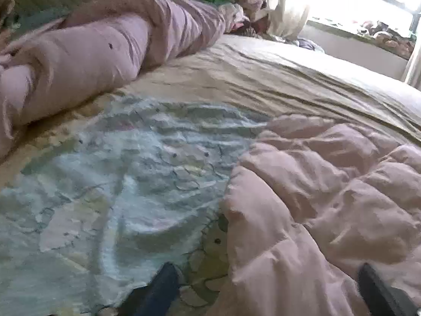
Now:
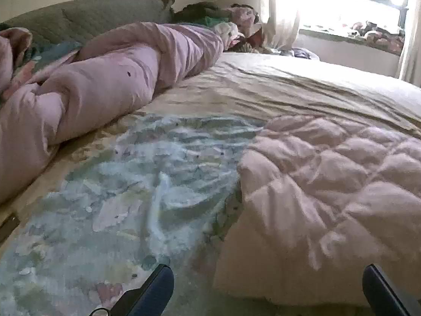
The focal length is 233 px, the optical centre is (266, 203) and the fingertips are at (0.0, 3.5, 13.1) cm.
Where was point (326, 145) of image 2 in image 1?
[355, 170]
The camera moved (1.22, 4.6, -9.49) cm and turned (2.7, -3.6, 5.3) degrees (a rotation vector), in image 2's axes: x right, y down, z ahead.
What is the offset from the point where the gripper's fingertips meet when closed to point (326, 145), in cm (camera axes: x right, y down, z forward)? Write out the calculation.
Same point in image 1: (355, 170)
Lens distortion: small
Corrected for the turn = (355, 170) rotated by (-2.7, 3.6, -5.3) degrees = (369, 172)
Shift in x = 369 − 326 = 43 px
Pixels from centre = 369 − 266 = 103 px
Depth = (focal length × move right − pixels from centre × move ahead) / shift = (233 × 1.22 − 103 × (-9.49)) / 43 = (284.26 − (-977.47)) / 43 = 1261.73 / 43 = 29.3 cm
Right of the camera ≈ 7.9 cm
Down from the camera ≈ -7.6 cm
Offset = (right, down, depth) − fingertips = (7.9, -7.6, 29.3) − (0.0, 3.5, 13.1) = (7.9, -11.1, 16.2) cm
Between the fingers? no
